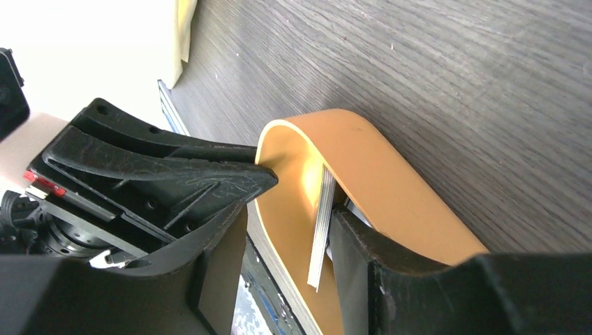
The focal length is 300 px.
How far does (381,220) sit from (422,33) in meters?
0.073

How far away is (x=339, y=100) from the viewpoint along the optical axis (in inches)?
6.59

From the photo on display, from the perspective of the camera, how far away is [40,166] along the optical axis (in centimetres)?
15.5

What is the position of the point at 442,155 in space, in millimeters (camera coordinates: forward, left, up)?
(123, -61, 6)

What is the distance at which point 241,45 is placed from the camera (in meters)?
0.249

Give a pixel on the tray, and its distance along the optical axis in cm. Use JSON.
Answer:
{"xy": [391, 181], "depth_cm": 12.1}

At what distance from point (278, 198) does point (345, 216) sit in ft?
0.290

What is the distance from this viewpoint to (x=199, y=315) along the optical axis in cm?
7.4

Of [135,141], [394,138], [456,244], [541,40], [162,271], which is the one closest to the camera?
[162,271]

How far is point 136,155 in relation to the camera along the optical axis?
17.4cm

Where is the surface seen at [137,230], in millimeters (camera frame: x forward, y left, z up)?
(193, 100, -38)

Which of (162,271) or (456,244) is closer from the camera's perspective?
(162,271)

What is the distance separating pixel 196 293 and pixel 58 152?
13.4 centimetres

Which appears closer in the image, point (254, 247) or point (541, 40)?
point (541, 40)

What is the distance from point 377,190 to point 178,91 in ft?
1.530

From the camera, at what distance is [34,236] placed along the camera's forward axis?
0.677 ft

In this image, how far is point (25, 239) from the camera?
204 millimetres

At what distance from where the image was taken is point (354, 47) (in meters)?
0.147
